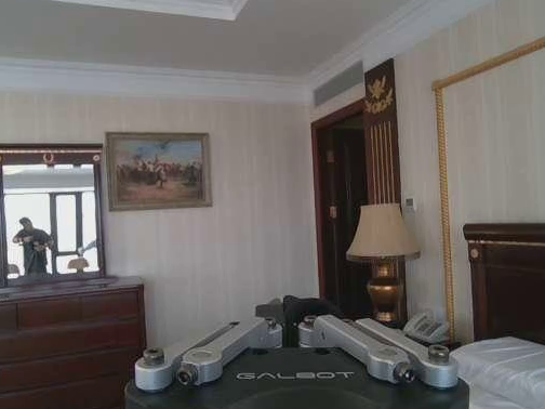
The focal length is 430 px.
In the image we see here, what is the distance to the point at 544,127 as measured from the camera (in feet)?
6.192

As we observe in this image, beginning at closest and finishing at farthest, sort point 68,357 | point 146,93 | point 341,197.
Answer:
point 68,357 → point 146,93 → point 341,197

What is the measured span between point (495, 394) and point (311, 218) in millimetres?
2454

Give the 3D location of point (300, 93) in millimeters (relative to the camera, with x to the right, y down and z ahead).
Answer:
(247, -996, 3871)

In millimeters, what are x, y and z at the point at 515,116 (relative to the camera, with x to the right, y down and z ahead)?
(1129, -410, 2016)

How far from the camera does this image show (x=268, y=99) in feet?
12.363

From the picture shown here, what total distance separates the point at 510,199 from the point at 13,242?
3.087 meters

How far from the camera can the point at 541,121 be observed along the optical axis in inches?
74.89

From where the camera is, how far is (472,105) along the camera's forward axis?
2241mm

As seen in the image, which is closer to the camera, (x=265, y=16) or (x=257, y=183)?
(x=265, y=16)

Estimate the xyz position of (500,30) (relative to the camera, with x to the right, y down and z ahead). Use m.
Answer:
(1.087, -0.830, 2.077)

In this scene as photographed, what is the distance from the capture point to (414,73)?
2.623 meters

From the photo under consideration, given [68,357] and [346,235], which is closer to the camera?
[68,357]

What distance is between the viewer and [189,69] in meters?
3.454

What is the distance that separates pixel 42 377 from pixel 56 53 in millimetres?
2155

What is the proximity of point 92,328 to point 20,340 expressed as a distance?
1.368 feet

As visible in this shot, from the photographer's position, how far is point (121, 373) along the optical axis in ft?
8.975

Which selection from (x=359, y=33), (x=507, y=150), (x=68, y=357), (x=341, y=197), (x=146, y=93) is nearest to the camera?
(x=507, y=150)

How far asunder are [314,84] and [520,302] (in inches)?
98.11

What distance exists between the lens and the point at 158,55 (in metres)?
3.108

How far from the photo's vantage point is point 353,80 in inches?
127.77

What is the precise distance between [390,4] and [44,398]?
3201 millimetres

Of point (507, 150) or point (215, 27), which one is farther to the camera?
point (215, 27)
